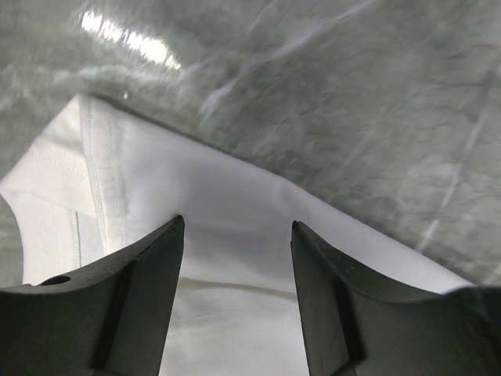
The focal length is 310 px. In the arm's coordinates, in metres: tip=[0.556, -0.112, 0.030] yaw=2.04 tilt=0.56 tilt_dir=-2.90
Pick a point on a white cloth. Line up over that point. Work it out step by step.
White cloth: pixel (105, 175)
Going straight down, the gripper lands at: (235, 216)
Offset right in the image: about -0.062 m
Offset up in the image: about 0.024 m
Image right, in the arm's axes = (cos(yaw), sin(yaw)) = (cos(2.04), sin(2.04)) = (-0.452, 0.892)
Image up, in the arm's axes = (-sin(yaw), cos(yaw)) = (-0.892, -0.452)
Move = offset right * image right + offset up * image up = -0.062 * (-0.452, 0.892) + 0.024 * (-0.892, -0.452) = (0.007, -0.066) m
New position = tip + move = (0.556, -0.112) + (0.007, -0.066) = (0.563, -0.178) m
Length of the move = sqrt(0.007^2 + (-0.066)^2) = 0.066 m
Already lined up (within 0.02 m)? 0.066 >= 0.02, so no
